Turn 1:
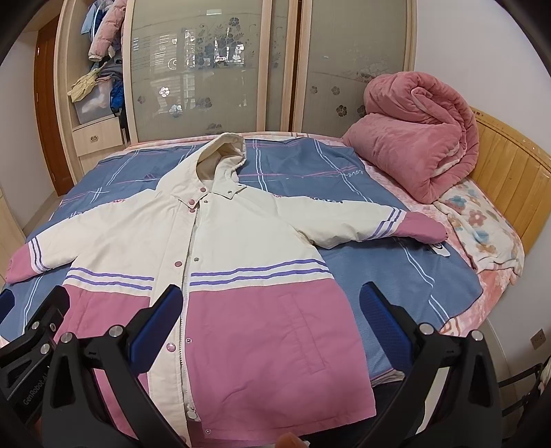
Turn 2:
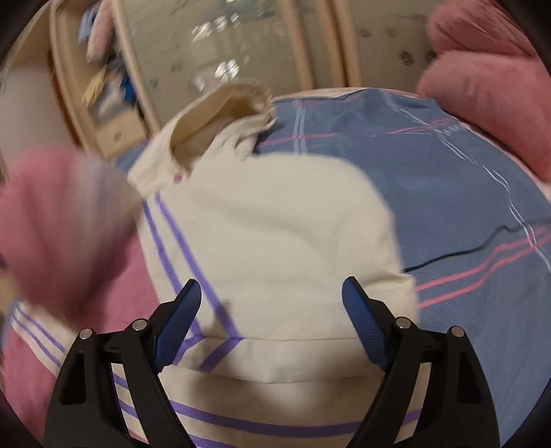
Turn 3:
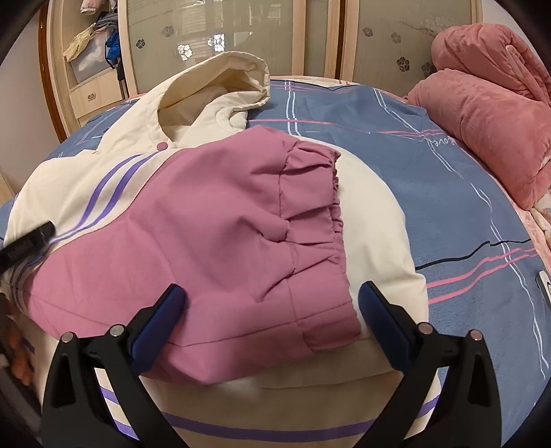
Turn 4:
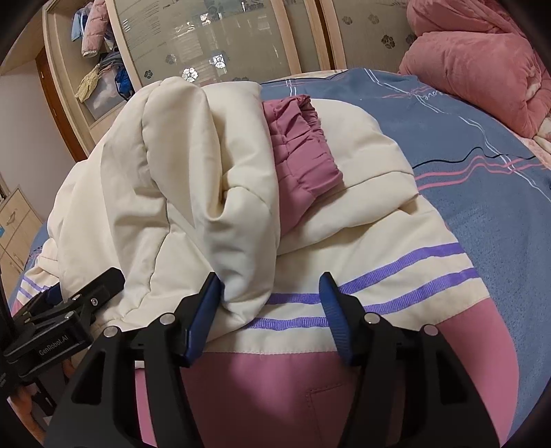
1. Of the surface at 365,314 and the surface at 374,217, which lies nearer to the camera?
The surface at 365,314
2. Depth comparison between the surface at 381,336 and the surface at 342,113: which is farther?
The surface at 342,113
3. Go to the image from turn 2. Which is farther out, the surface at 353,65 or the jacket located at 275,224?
The surface at 353,65
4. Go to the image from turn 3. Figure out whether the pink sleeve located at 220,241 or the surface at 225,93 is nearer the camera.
The pink sleeve located at 220,241
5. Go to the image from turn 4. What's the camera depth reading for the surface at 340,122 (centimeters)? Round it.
~15 cm
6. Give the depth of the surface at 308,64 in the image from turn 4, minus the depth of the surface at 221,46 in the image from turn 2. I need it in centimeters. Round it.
13 cm
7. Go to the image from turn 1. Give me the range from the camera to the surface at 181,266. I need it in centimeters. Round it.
~36 cm
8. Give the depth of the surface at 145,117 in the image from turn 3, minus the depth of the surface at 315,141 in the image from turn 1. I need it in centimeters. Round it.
-72 cm
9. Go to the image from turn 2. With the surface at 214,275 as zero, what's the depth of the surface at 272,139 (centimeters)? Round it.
~26 cm
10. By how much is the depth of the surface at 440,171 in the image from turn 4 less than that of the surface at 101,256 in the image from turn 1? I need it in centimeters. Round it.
17 cm
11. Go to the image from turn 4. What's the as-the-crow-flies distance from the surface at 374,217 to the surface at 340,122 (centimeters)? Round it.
~9 cm
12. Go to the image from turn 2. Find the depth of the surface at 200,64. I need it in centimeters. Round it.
~68 cm
